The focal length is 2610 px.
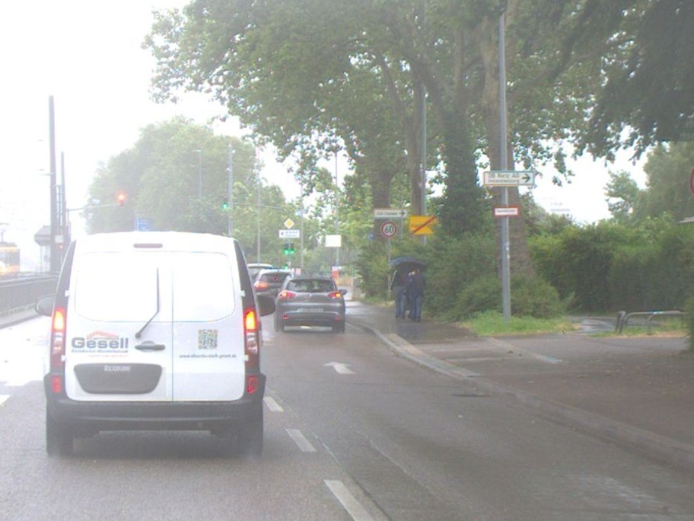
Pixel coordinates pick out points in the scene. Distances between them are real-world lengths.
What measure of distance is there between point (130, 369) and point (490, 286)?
152ft

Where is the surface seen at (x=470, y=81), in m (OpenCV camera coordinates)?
(3.63, -5.23, 77.21)

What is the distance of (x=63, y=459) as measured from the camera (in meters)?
20.0

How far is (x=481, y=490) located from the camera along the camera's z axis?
18.0 meters

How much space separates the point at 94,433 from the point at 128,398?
0.50 m

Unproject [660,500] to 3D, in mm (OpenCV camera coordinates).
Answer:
(2117, 1611, 17766)

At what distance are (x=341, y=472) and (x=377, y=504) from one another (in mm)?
2711

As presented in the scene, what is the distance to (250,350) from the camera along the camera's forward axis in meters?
19.7

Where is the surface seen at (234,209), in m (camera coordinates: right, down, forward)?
(-0.84, -0.38, 19.63)

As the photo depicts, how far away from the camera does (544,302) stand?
6367 cm

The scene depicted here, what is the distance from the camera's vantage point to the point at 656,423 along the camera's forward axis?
24.5 m

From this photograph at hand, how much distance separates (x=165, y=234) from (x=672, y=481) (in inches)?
166

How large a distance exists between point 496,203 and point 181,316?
183 ft

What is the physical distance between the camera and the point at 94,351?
1967cm

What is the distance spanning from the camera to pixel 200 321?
1970 cm

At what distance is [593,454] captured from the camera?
71.1 feet

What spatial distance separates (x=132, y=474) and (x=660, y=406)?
9416 millimetres

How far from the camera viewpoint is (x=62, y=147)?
19.6 meters
